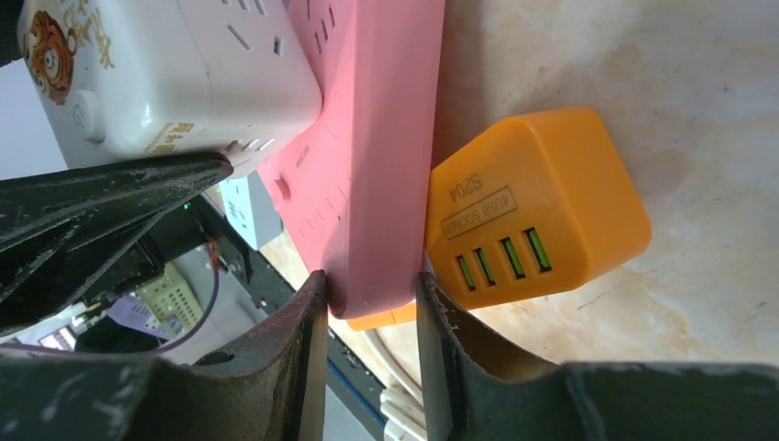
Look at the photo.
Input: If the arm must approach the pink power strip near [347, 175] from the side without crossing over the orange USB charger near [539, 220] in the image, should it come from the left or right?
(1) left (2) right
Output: 1
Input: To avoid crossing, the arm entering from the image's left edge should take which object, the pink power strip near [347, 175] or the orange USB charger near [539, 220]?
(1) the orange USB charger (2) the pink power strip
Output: 2
